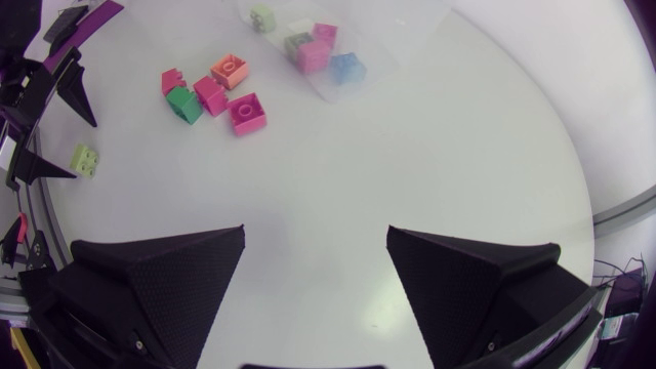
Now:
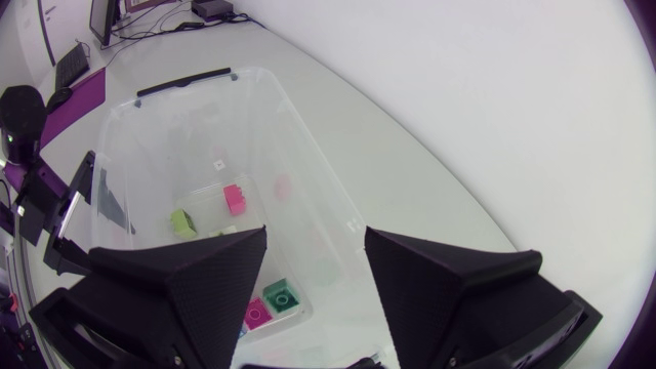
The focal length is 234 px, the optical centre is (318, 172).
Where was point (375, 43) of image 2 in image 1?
out of view
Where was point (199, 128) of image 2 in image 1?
out of view
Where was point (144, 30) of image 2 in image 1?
out of view
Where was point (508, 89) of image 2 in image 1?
out of view
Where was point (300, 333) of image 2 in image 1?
[396, 81]
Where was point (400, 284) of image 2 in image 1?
on the gripper
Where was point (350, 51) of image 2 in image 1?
out of view
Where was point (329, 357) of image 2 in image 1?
[428, 102]
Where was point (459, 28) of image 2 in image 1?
out of view
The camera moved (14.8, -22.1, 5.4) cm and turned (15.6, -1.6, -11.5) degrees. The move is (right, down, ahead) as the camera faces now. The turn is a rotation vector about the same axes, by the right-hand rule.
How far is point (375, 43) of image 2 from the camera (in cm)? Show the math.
Same point in image 1: out of view, so can't triangulate
Depth ≈ 45.3 cm
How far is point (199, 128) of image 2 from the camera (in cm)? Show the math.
Same point in image 1: out of view, so can't triangulate
Depth ≈ 24.3 cm
